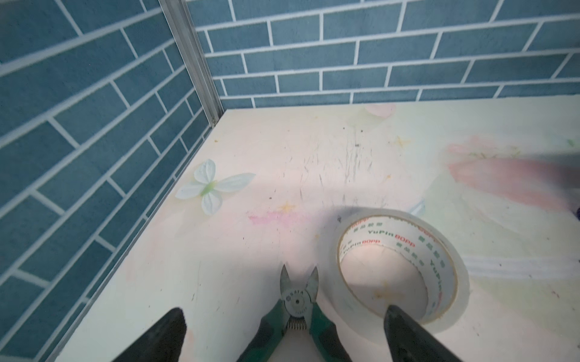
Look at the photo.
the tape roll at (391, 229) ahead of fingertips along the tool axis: 0.09 m
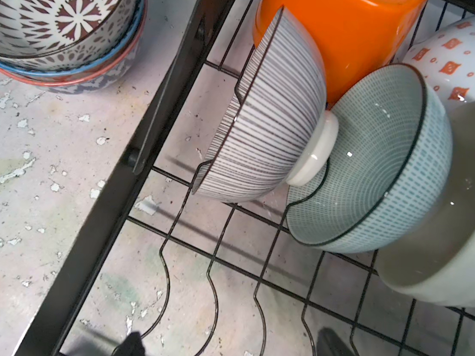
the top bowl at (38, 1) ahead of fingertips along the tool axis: 0.18 m
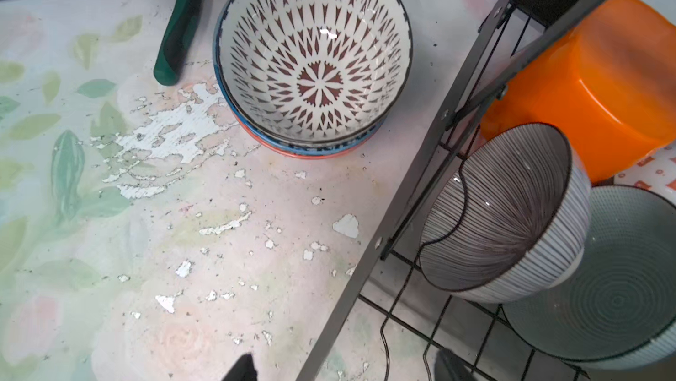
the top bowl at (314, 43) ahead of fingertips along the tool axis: 0.19 m
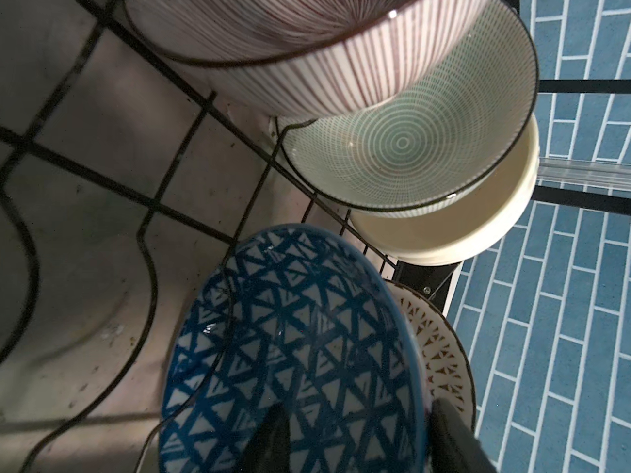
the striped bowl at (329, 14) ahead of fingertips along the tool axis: 0.09 m
